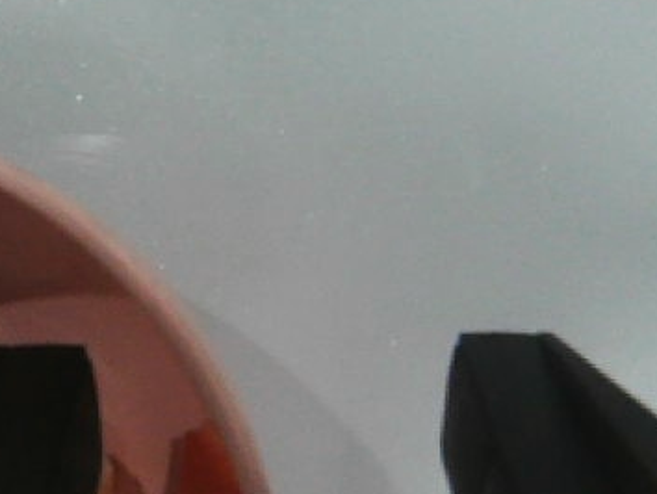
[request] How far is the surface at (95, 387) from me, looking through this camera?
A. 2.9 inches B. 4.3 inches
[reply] B.
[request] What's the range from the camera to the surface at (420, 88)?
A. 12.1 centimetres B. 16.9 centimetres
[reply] B.
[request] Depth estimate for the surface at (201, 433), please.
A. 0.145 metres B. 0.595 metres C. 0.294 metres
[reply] A.
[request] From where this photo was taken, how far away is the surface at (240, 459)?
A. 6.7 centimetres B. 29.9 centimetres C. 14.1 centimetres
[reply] C.
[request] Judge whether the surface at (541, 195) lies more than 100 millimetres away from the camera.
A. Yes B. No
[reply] A.
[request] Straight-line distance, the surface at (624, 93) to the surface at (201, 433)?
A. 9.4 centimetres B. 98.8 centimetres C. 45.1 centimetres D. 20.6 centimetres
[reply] A.
